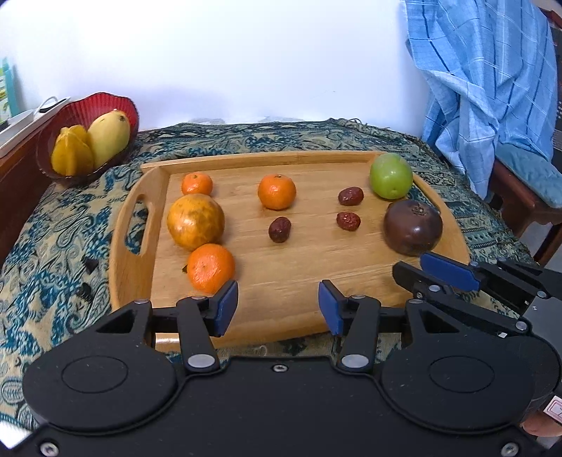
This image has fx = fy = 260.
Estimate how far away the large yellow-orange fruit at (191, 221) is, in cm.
22.9
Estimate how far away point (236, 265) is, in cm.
23.3
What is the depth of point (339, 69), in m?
0.570
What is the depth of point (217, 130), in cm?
51.1
